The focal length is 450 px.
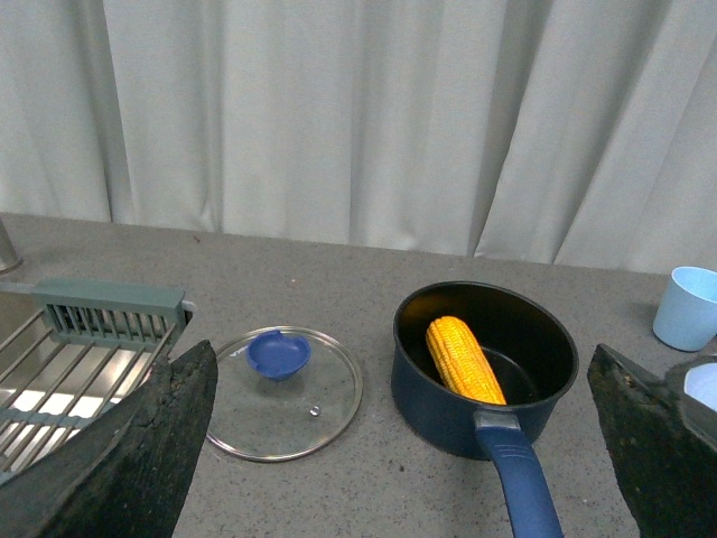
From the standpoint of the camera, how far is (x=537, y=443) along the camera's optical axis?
42.3 centimetres

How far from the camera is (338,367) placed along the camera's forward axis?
0.491 metres

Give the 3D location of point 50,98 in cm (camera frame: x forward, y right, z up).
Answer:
(61.7, -42.8, 24.8)

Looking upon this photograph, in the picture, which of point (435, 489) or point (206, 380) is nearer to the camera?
point (206, 380)

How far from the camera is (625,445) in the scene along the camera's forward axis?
0.280ft

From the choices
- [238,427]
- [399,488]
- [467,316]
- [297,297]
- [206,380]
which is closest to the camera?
[206,380]

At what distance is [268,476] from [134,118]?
51.5 centimetres

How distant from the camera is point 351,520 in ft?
1.155

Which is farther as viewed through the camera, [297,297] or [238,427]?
[297,297]

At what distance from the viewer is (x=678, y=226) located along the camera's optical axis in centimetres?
65.7

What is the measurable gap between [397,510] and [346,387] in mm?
138

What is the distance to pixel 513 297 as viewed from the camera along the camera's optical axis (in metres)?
0.479

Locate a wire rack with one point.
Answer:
[56,370]

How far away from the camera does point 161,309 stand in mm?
571

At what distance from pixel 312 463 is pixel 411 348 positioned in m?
0.162

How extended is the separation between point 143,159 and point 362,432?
1.679 ft

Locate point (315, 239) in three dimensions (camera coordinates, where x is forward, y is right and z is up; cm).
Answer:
(71.7, -6.9, 5.9)

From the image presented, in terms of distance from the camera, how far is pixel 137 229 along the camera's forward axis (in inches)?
28.50
